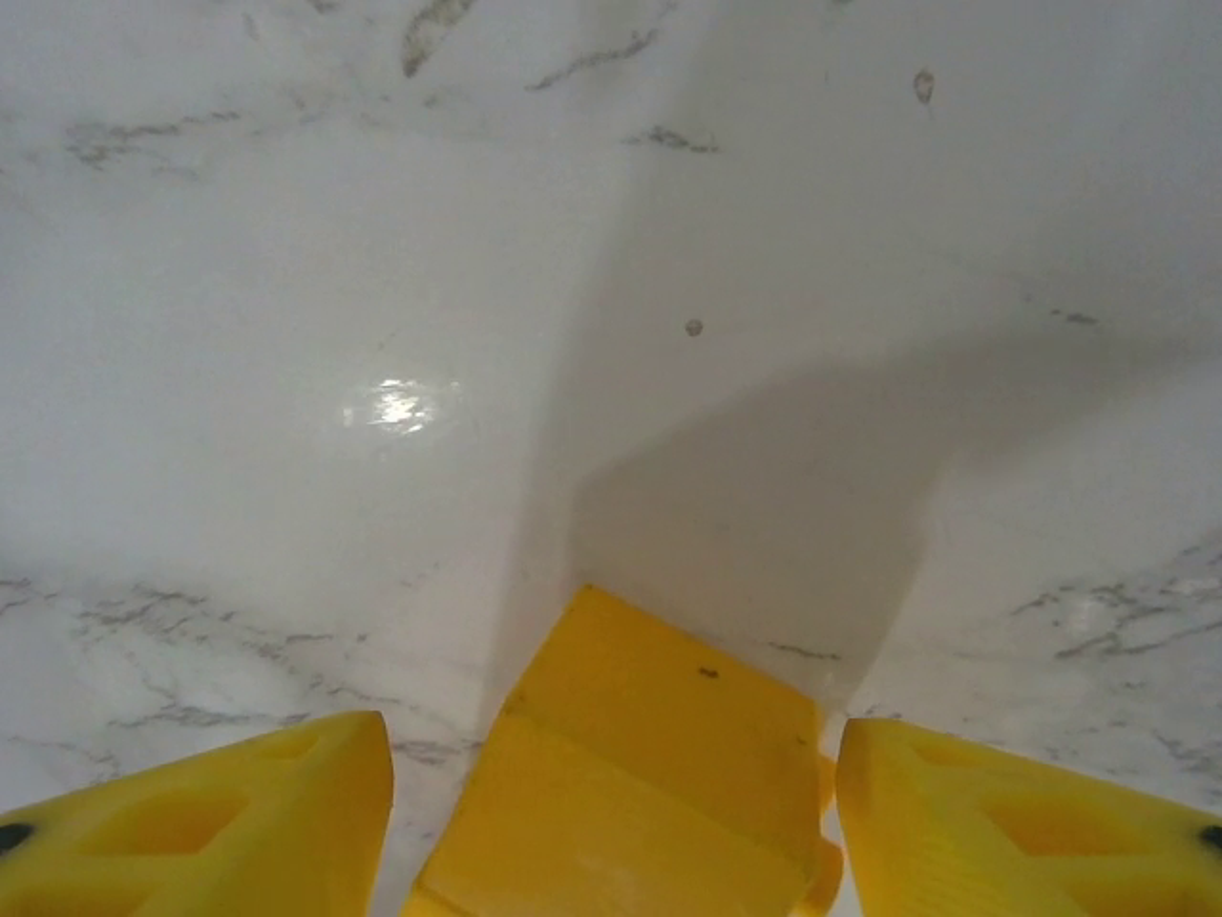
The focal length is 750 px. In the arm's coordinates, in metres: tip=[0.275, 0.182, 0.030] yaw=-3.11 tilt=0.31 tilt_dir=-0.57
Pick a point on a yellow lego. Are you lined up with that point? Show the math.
Yellow lego: at (650, 765)
Going straight down, the gripper lands at: (615, 754)
Offset right in the image ≈ 0.007 m
Offset up in the image ≈ 0.007 m
Image right, in the arm's axes = (cos(yaw), sin(yaw)) = (cos(-3.11), sin(-3.11)) = (-1.000, -0.032)
Image up, in the arm's axes = (-sin(yaw), cos(yaw)) = (0.032, -1.000)
Move = offset right · image right + offset up · image up = 0.007 · (-1.000, -0.032) + 0.007 · (0.032, -1.000) = (-0.007, -0.007) m
Target = tip + move = (0.275, 0.182) + (-0.007, -0.007) = (0.268, 0.175) m
Length of the move = √((-0.007)² + (-0.007)²) = 0.010 m
Lined up (within 0.02 m)? 0.010 < 0.02, so yes
